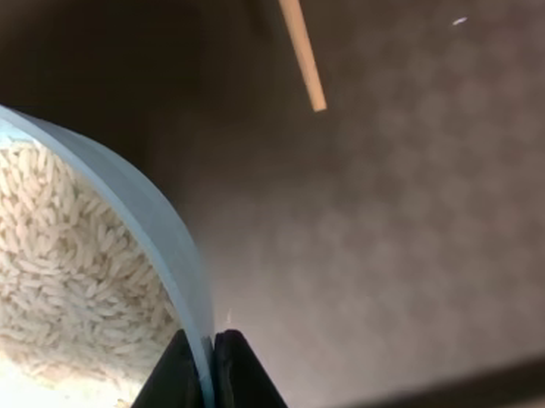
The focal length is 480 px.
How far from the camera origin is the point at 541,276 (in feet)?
0.712

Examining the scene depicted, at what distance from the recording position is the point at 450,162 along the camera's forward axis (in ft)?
0.689

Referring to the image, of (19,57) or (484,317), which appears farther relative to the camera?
(484,317)

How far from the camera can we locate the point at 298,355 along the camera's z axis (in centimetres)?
20.6

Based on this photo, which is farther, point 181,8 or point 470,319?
point 470,319

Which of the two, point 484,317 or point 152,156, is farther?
point 484,317

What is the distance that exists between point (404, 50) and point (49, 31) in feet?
0.489

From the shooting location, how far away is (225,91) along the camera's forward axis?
197 millimetres

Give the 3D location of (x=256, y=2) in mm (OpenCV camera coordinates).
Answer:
(-7, -84, 197)

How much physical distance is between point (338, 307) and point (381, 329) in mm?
20

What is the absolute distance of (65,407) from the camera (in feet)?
0.416

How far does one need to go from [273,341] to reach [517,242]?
0.360 feet

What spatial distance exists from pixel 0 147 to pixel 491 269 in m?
0.193

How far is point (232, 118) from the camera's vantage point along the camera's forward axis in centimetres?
19.8

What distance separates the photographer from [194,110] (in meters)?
0.196

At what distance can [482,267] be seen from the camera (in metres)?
0.214

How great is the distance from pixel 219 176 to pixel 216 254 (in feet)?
0.107

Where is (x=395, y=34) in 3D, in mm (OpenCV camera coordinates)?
(50, -71, 205)

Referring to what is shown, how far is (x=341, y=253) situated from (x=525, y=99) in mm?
99

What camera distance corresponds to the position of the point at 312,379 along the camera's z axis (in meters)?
0.208

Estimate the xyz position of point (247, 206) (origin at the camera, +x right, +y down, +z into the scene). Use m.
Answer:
(-0.011, 0.001, 0.201)
